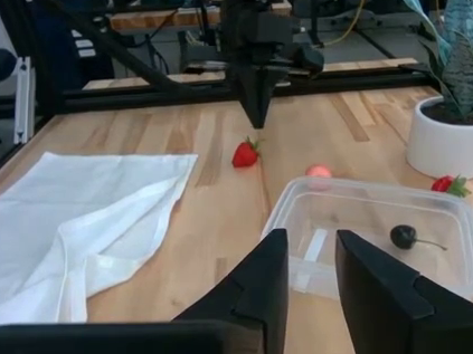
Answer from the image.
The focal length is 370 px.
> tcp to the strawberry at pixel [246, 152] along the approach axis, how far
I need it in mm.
382 millimetres
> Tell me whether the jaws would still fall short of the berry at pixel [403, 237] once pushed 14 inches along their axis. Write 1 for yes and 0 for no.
0
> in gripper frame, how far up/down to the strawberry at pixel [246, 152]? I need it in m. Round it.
0.08 metres down
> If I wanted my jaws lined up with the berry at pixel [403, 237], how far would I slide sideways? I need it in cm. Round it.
10 centimetres right
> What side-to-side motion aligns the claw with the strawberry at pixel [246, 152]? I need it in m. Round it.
0.06 metres left
